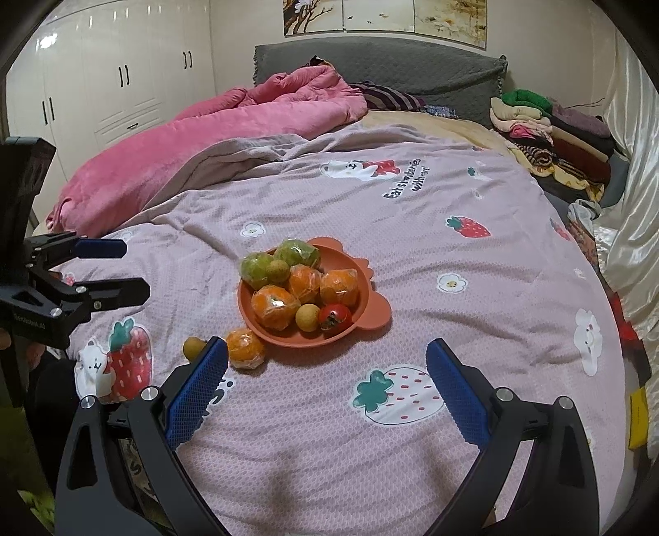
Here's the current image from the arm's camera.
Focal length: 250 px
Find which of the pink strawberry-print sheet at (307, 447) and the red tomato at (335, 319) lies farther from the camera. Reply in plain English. That would be the red tomato.
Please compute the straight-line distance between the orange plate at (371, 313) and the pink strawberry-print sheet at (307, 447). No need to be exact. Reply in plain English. I'd say 5 in.
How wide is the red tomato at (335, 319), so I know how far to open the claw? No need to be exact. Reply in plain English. About 1 in across.
